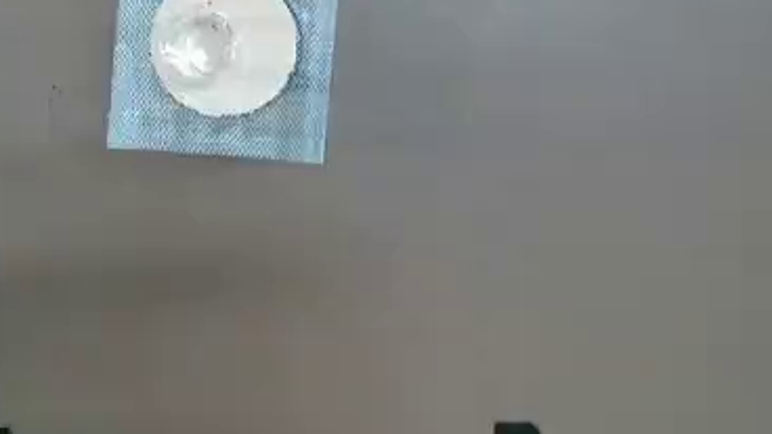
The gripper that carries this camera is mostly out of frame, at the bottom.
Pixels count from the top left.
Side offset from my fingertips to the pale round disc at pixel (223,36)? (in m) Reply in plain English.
For the pale round disc at pixel (223,36): 0.040 m left.

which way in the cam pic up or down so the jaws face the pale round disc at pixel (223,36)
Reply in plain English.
Needs to go up.

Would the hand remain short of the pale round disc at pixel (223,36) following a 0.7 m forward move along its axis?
no

